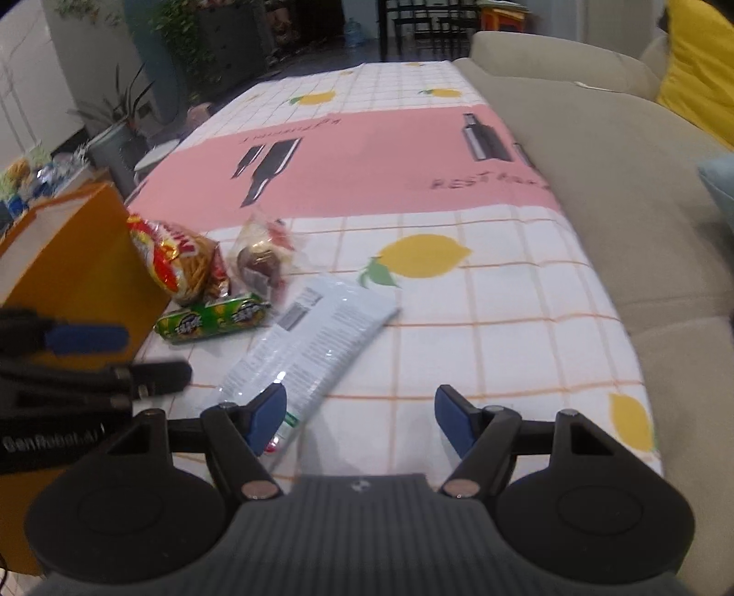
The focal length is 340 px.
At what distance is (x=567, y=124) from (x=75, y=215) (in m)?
0.582

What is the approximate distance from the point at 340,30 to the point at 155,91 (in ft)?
11.126

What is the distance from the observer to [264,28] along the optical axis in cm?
307.3

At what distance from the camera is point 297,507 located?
0.167ft

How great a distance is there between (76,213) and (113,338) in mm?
89

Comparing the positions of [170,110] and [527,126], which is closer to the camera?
[527,126]

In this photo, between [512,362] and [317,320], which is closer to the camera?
[512,362]

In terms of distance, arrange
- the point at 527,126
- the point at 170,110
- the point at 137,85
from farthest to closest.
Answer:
1. the point at 170,110
2. the point at 137,85
3. the point at 527,126

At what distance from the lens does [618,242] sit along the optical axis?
236 millimetres

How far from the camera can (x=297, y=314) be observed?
229 millimetres

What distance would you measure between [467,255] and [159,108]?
2884mm

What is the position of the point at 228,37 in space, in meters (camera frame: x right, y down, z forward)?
(-1.243, -2.518, 2.259)

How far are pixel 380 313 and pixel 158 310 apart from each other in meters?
0.182

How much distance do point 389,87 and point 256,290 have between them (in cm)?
55.4

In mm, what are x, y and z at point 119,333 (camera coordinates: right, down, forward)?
(-149, 15, 173)

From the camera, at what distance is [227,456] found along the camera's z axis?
6.7 cm

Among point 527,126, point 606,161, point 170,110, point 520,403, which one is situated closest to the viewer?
point 520,403

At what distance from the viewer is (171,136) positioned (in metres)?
1.998

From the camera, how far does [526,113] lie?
423mm

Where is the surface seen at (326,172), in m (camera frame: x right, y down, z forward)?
(-0.040, -0.150, 0.355)

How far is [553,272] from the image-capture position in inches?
8.53

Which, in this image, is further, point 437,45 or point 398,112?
point 437,45

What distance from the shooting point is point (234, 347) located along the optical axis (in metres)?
0.220
